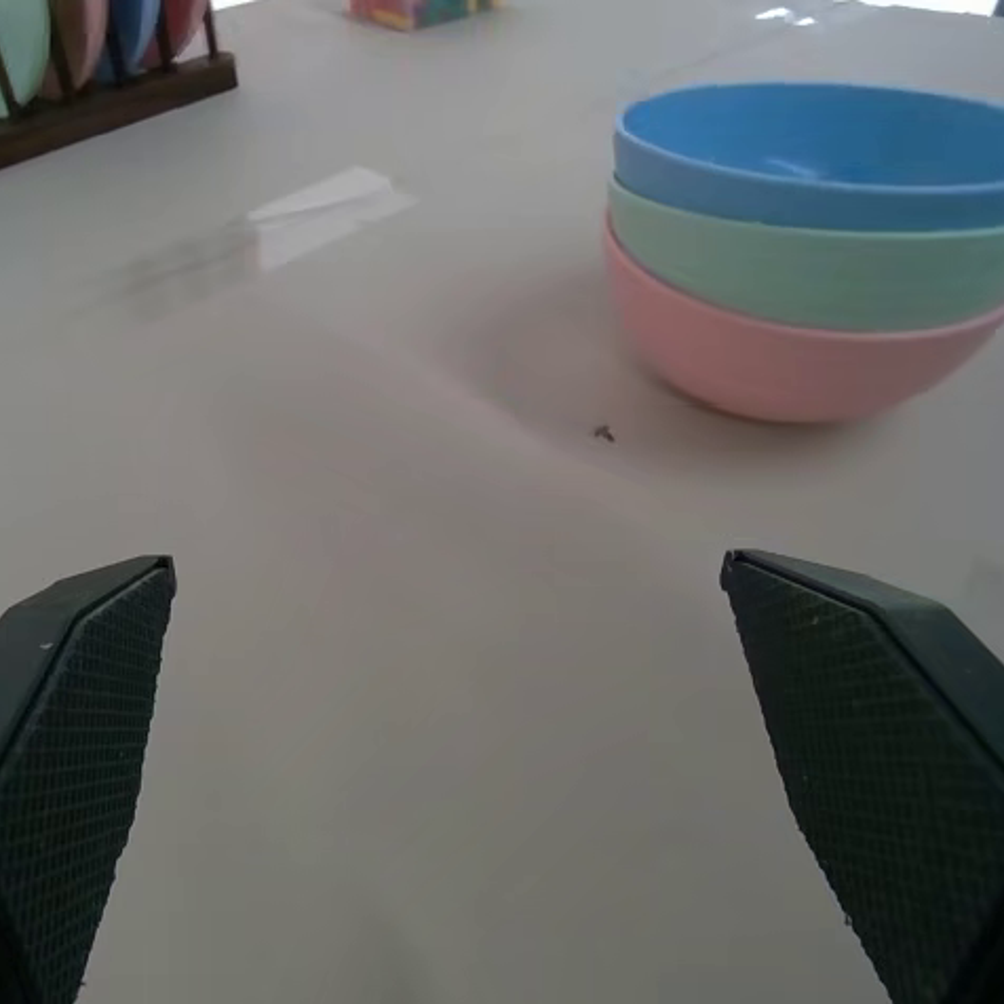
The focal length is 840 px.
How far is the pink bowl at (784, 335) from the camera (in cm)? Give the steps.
Real size ≈ 10.0 cm
Edge pixels: (617, 303), (957, 368)
Size in pixels = √((957 − 617)² + (368 − 303)²) = 346 px
Distance from the camera = focal length × real size / size in pixels = 840 × 10.0 / 346 = 24.3 cm
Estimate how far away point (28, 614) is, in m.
0.078
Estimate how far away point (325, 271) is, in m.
0.381
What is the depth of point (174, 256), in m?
0.404
